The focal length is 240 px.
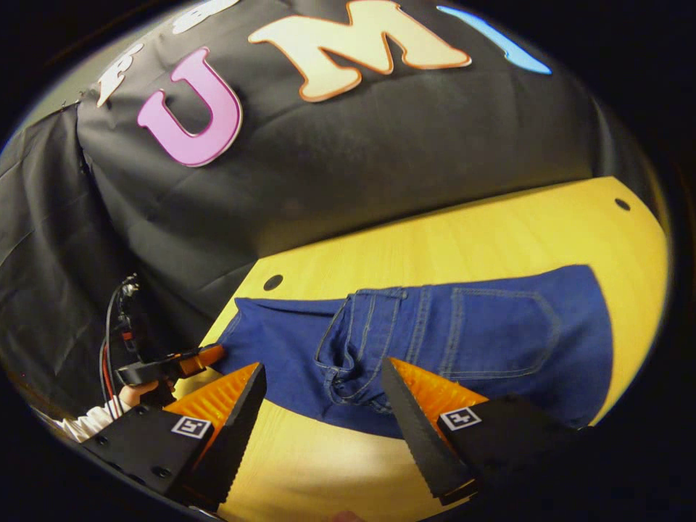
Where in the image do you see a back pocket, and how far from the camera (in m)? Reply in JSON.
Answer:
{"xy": [502, 333], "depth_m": 0.205}

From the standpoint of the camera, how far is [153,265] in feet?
2.001

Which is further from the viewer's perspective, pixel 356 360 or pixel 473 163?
pixel 473 163

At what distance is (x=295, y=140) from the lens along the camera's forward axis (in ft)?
1.181

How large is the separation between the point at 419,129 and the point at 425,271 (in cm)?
27.1

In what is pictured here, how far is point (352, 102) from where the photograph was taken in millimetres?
302

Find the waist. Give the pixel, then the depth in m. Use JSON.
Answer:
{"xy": [358, 349], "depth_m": 0.266}

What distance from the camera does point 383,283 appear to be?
35.1cm

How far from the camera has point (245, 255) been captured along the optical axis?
57.2cm

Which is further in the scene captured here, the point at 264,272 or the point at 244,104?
the point at 264,272

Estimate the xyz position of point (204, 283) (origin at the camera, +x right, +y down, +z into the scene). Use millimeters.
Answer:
(-472, 81, 665)

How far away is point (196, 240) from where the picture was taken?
1.756ft

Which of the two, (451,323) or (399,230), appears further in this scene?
(399,230)

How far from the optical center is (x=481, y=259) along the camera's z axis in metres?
0.312

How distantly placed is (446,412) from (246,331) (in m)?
0.375

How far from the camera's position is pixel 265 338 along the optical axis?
13.34 inches

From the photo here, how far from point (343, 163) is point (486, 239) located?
291mm

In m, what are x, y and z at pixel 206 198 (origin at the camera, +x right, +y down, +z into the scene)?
(-0.316, -0.167, 0.446)

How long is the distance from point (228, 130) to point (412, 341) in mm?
493
